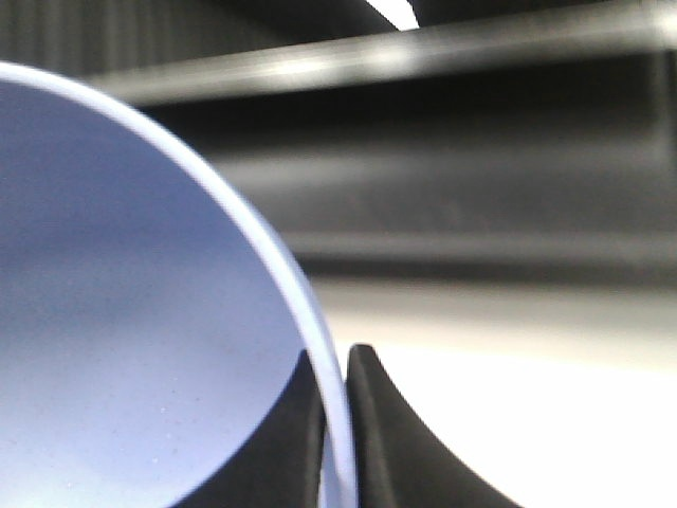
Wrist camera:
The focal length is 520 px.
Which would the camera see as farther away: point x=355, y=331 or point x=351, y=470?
point x=355, y=331

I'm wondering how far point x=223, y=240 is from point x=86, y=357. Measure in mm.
61

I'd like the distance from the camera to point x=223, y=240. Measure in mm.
141

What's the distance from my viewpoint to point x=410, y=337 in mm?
359

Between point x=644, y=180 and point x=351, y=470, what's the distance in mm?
249

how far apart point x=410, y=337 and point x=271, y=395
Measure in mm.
224

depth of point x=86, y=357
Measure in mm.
159

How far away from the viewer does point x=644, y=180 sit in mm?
268

